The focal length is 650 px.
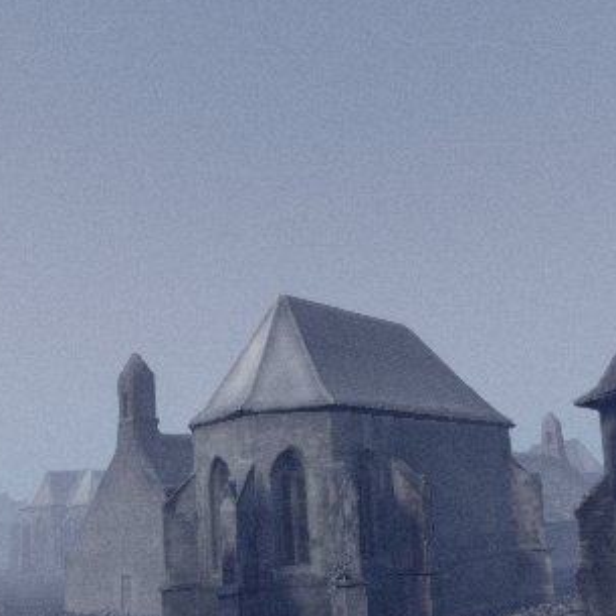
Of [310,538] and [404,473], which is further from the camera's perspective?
[404,473]

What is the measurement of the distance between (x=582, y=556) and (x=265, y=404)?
416 inches

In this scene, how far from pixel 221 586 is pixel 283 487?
3.60 m

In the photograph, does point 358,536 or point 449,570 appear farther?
point 449,570

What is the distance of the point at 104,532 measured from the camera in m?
33.3

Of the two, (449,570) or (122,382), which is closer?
(449,570)

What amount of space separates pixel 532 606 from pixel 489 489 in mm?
4719

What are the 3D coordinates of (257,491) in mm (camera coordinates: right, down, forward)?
(-1509, 5637, 19065)

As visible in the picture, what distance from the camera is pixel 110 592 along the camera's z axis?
31.9 m

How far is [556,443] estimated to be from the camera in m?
58.6

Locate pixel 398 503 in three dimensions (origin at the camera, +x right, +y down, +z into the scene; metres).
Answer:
(2.99, 6.54, 20.33)

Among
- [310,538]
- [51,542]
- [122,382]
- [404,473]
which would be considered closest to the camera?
[310,538]

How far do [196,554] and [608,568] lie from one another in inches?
503

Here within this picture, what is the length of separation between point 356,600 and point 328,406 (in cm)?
586

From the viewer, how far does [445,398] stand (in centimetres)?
2456

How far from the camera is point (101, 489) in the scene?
3410 centimetres

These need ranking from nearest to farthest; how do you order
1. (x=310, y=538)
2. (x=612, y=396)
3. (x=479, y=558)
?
(x=612, y=396)
(x=310, y=538)
(x=479, y=558)

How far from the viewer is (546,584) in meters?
23.3

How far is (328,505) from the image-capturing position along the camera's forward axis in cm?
1887

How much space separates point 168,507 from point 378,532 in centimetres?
681

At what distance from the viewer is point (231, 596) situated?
1716cm

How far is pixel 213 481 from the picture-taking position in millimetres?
20737

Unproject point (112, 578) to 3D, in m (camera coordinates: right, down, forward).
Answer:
(-9.87, 13.83, 31.97)
